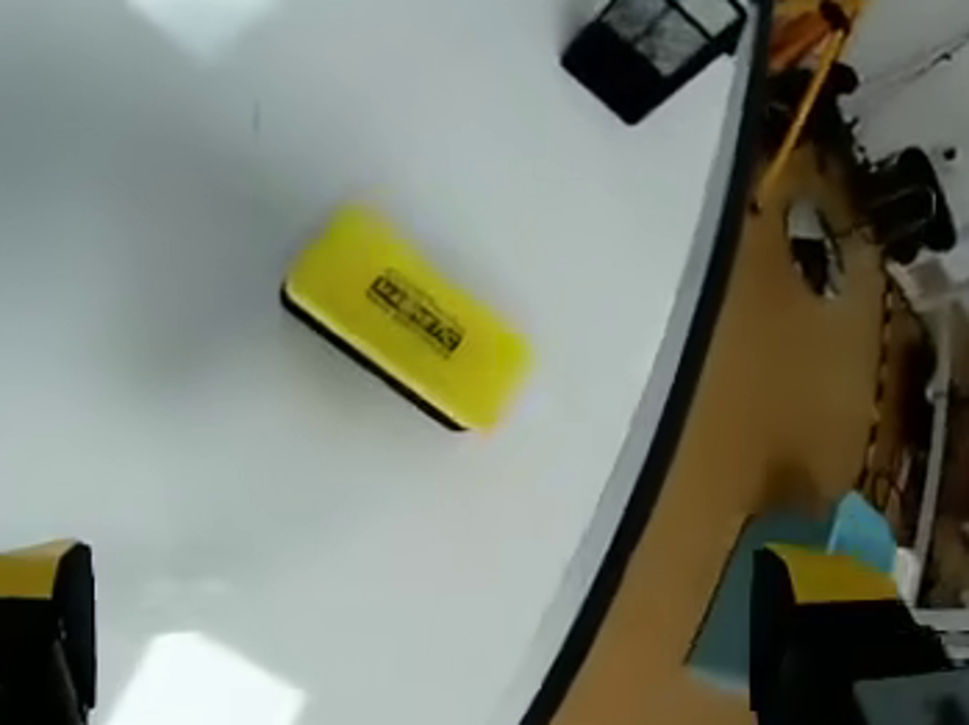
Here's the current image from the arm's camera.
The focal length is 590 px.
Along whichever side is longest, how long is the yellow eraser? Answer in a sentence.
That's around 11.0 centimeters.

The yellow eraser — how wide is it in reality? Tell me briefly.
5.2 centimeters, roughly.

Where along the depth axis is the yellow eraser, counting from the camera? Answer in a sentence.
It's 24.7 centimeters away.

